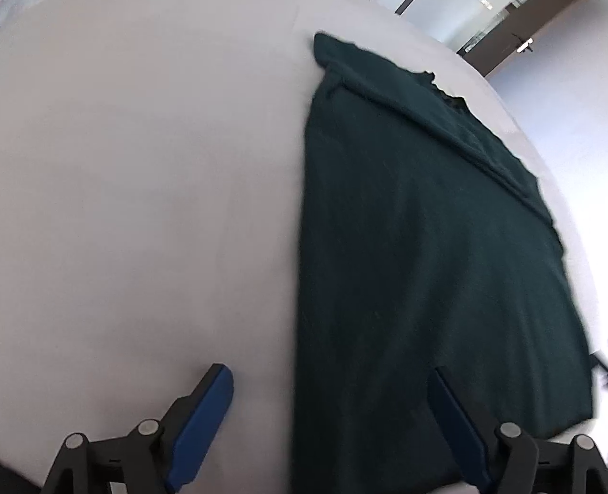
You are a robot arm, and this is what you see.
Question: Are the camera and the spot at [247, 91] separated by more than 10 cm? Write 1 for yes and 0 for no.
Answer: 1

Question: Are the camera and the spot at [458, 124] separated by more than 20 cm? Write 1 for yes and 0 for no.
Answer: 1

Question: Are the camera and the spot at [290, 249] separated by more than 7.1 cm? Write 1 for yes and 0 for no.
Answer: 1

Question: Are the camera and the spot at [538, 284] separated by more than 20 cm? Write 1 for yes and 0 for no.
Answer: 1

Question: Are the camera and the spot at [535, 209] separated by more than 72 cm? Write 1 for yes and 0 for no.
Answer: 0

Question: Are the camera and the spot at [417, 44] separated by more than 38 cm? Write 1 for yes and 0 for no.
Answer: 1

